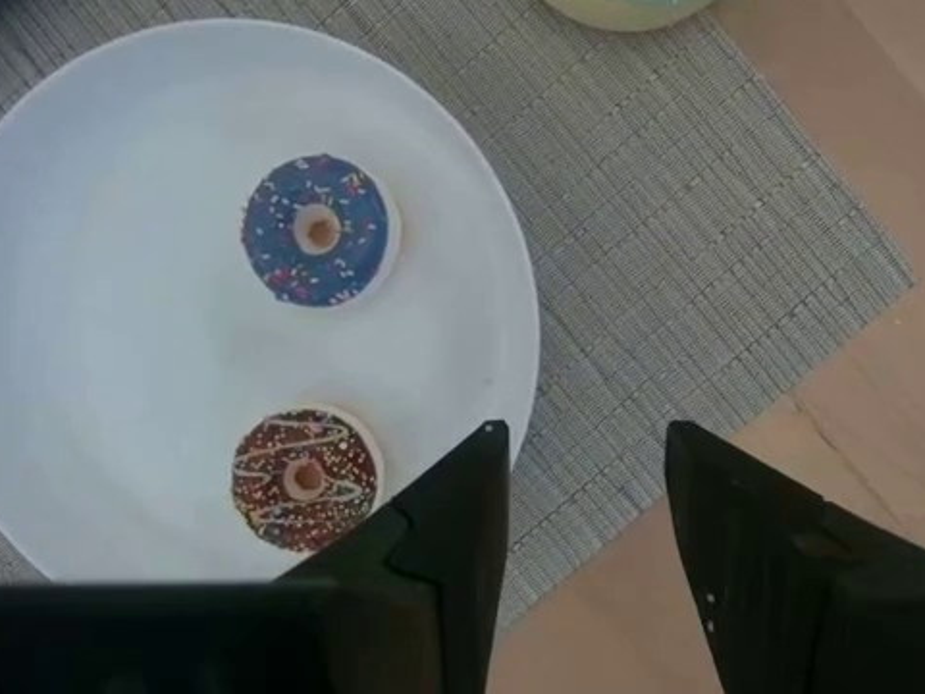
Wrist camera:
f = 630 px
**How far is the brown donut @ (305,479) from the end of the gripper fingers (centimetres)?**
around 12.3 cm

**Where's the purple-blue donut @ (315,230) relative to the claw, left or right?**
left

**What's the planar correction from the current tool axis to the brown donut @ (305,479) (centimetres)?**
left by 8.5 cm / down by 5.1 cm

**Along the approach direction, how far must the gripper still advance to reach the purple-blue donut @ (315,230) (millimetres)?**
around 96 mm

